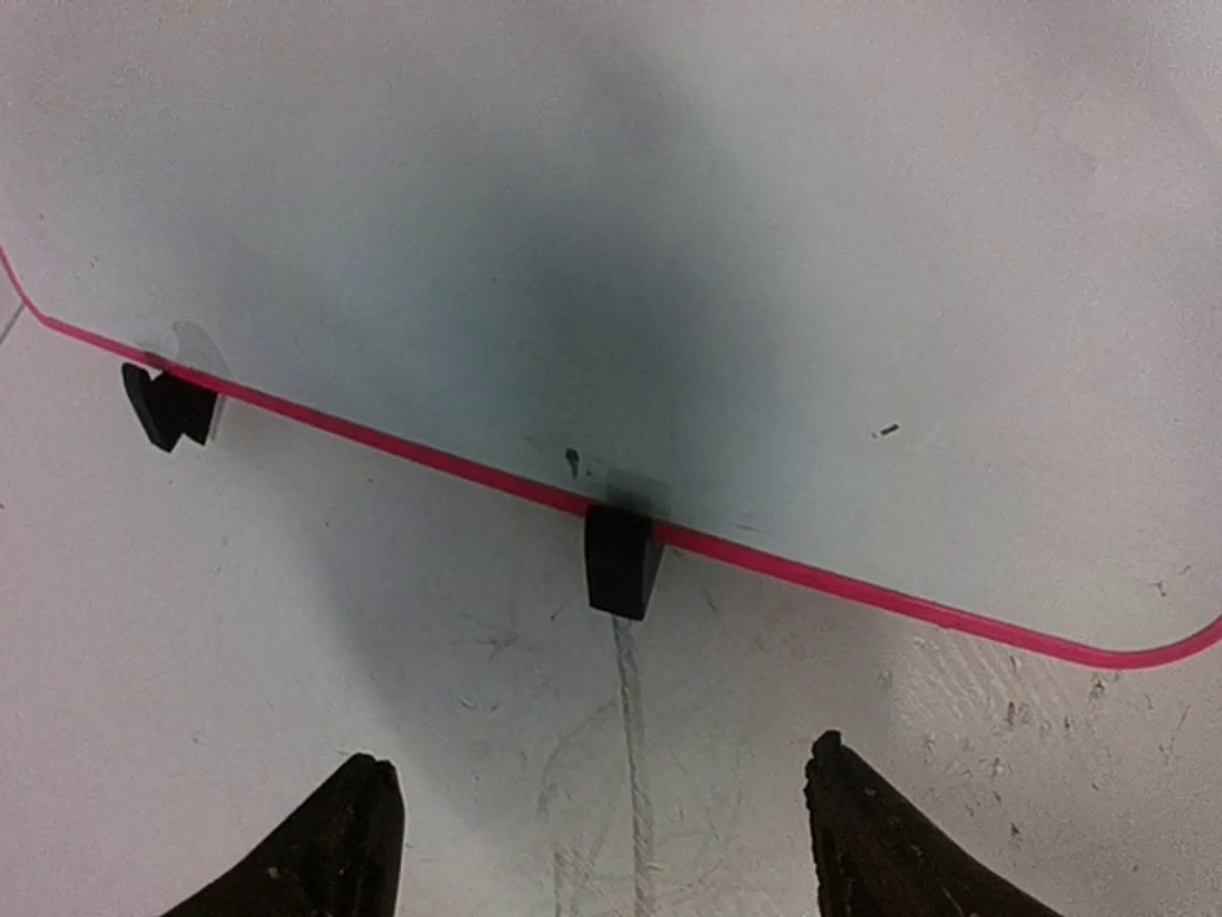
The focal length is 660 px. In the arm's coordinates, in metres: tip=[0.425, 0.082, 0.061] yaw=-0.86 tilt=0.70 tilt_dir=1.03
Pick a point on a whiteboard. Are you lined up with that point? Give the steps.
Whiteboard: at (842, 281)
Spot straight below the gripper: (674, 712)
Error right in the picture ≈ 0.037 m
Error up in the picture ≈ 0.071 m
Picture right, in the arm's axes = (cos(yaw), sin(yaw)) = (cos(-0.86), sin(-0.86)) = (0.652, -0.758)
Picture up, in the arm's axes = (-sin(yaw), cos(yaw)) = (0.758, 0.652)
Move = error right × picture right + error up × picture up = 0.037 × (0.652, -0.758) + 0.071 × (0.758, 0.652) = (0.078, 0.018) m
New position = tip + move = (0.425, 0.082) + (0.078, 0.018) = (0.503, 0.100) m
Length of the move = √(0.078² + 0.018²) = 0.080 m
Lined up (within 0.02 m)? 0.080 ≥ 0.02, so no
